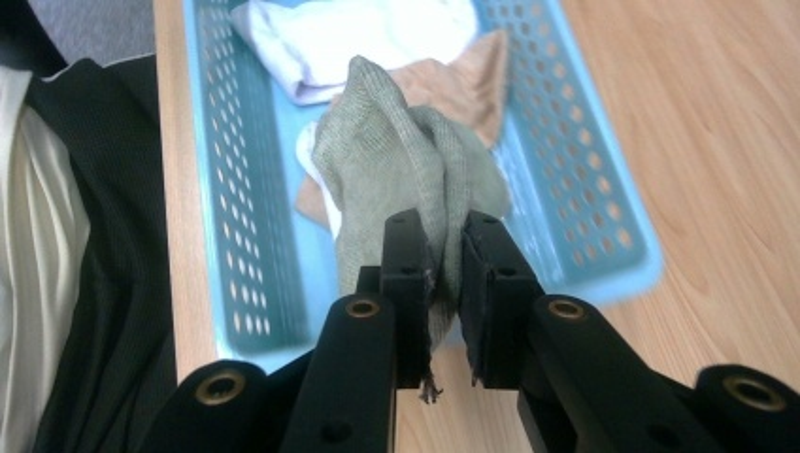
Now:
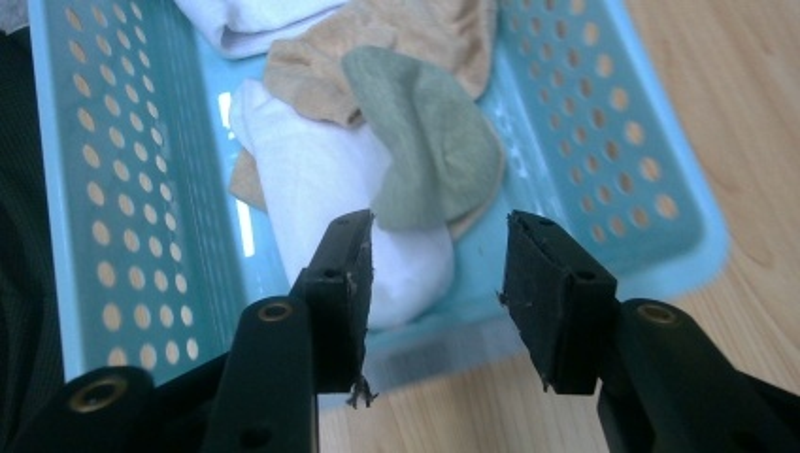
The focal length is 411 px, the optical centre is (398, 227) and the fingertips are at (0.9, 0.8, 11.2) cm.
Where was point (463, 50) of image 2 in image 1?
[480, 112]
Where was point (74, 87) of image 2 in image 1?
[212, 125]
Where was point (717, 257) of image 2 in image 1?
[656, 272]
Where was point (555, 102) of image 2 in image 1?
[549, 158]
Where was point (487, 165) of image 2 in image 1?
[497, 200]
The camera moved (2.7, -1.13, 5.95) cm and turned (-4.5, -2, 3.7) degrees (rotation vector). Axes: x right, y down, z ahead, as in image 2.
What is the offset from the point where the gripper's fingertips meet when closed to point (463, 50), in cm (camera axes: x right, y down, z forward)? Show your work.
Same point in image 1: (480, 112)
Lens distortion: small
Corrected for the turn = (480, 112) rotated by (4.5, 2, -3.7) degrees = (488, 70)
Parallax in x = 488 - 463 = 25 px
Pixels from centre = 488 - 398 = 90 px
Depth = (focal length × move right - pixels from centre × move ahead) / parallax = (411 × 2.7 - 90 × 5.95) / 25 = (1109.7 - 535.5) / 25 = 574.2 / 25 = 23.0 cm
Right of the camera = (x - centre x) × depth / focal length = (463 - 398) × 23.0 / 411 = 3.6 cm
Down from the camera = (y - centre y) × depth / focal length = (50 - 227) × 23.0 / 411 = -9.9 cm
Offset = (right, down, depth) - fingertips = (3.6, -9.9, 23.0) - (0.9, 0.8, 11.2) = (2.7, -10.7, 11.8) cm
Would closing now pinch that exact spot? no
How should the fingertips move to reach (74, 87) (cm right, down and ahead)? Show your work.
Same point in image 1: (212, 125)
Lens distortion: small
Corrected for the turn = (212, 125) rotated by (4.5, 2, -3.7) degrees = (218, 104)
Parallax in x = 218 - 74 = 144 px
Pixels from centre = 218 - 398 = -180 px
Depth = (focal length × move right - pixels from centre × move ahead) / parallax = (411 × 2.7 - (-180) × 5.95) / 144 = (1109.7 - (-1071)) / 144 = 2180.7 / 144 = 15.1 cm
Right of the camera = (x - centre x) × depth / focal length = (74 - 398) × 15.1 / 411 = -11.9 cm
Down from the camera = (y - centre y) × depth / focal length = (87 - 227) × 15.1 / 411 = -5.1 cm
Offset = (right, down, depth) - fingertips = (-11.9, -5.1, 15.1) - (0.9, 0.8, 11.2) = (-12.8, -5.9, 3.9) cm
Would closing now pinch that exact spot? no
